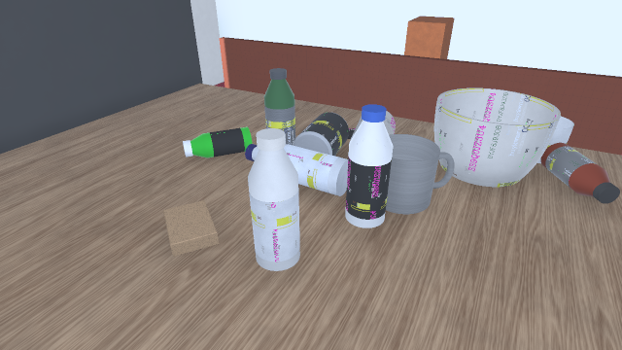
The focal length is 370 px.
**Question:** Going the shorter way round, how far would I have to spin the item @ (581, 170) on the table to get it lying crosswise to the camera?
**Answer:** 88 deg

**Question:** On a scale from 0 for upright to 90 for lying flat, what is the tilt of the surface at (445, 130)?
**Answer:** 4 deg

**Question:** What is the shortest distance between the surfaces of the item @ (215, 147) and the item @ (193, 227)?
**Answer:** 16.1 centimetres

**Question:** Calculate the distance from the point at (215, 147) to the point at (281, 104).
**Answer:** 14.7 centimetres

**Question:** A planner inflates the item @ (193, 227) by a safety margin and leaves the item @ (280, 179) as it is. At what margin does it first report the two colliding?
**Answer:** 5.4 centimetres

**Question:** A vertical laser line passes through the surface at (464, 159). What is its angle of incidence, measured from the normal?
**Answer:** 77 deg

